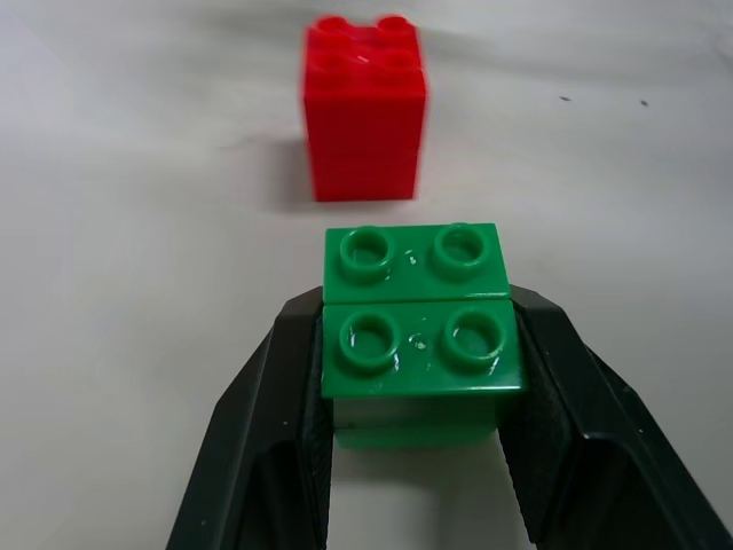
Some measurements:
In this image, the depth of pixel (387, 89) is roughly 107 millimetres.
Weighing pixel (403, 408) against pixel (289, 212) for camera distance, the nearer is pixel (403, 408).
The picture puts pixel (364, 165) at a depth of 123 millimetres.
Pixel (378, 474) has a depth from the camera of 81 millimetres.
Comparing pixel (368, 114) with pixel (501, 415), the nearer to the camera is pixel (501, 415).
